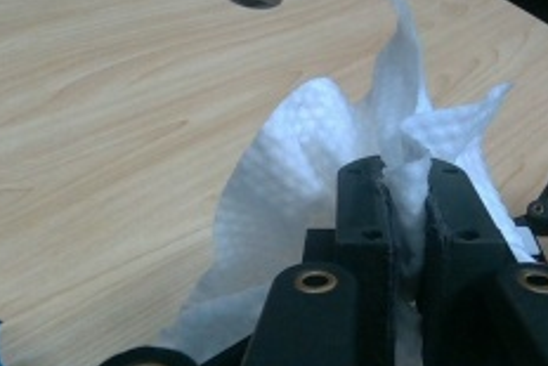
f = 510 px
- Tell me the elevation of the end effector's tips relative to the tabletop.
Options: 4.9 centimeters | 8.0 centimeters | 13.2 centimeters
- 13.2 centimeters
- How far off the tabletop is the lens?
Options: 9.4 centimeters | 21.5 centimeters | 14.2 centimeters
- 21.5 centimeters
